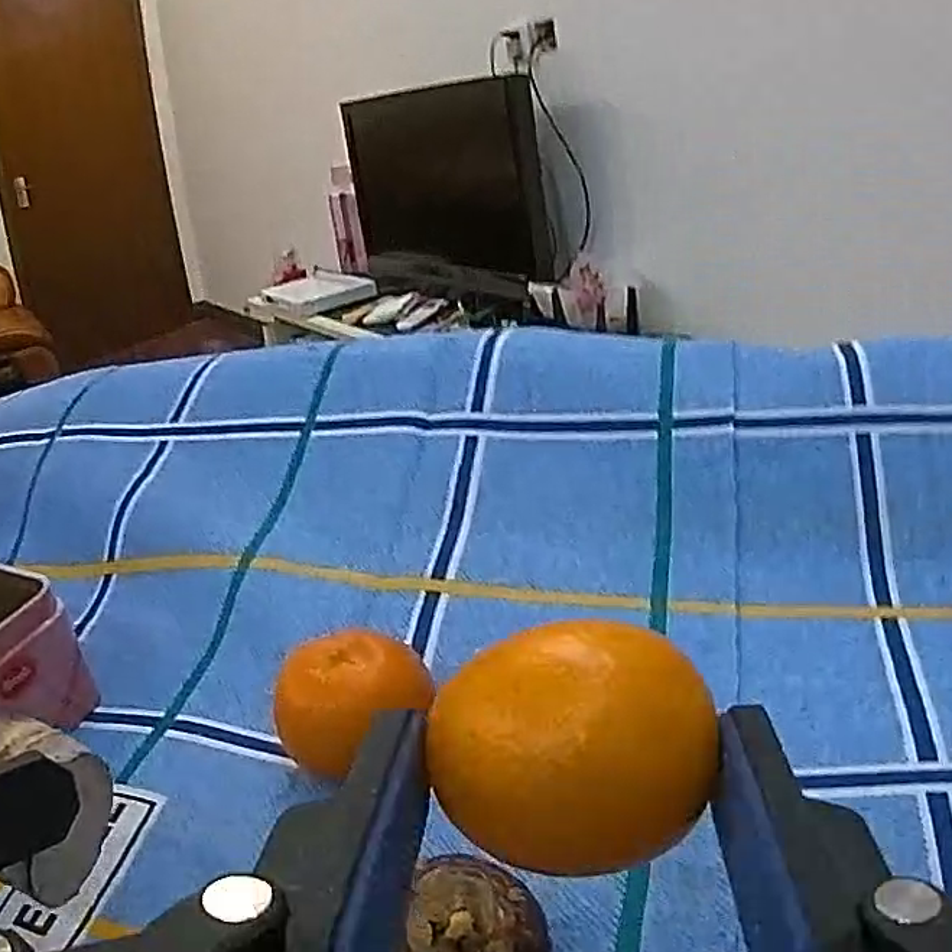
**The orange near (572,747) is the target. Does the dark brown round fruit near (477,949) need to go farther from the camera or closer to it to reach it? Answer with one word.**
closer

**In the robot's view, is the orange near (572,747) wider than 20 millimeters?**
yes

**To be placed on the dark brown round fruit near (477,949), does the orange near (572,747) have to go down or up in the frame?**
down

